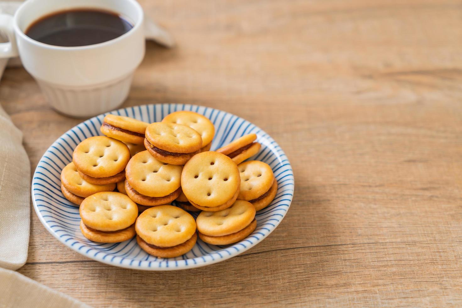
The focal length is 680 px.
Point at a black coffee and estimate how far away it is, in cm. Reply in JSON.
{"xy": [78, 27], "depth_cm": 57.3}
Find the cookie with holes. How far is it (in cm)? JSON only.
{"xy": [166, 231], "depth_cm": 44.9}
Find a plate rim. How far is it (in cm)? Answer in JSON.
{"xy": [167, 267], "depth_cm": 42.8}
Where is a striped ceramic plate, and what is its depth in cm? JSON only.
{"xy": [129, 250], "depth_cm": 45.9}
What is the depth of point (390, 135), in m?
0.598
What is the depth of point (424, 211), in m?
0.526
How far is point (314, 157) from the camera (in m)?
0.572
